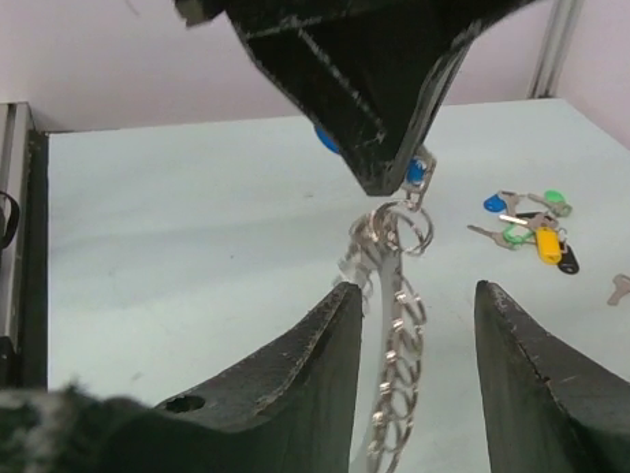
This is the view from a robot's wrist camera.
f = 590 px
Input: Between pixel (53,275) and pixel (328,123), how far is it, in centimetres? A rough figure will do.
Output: around 39 centimetres
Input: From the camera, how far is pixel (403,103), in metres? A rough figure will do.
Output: around 0.18 metres
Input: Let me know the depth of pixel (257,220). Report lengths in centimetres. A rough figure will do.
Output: around 59 centimetres
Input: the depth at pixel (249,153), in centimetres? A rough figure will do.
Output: around 68 centimetres
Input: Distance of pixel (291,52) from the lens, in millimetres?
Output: around 179 millimetres
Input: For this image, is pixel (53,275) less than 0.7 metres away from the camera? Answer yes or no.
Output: yes
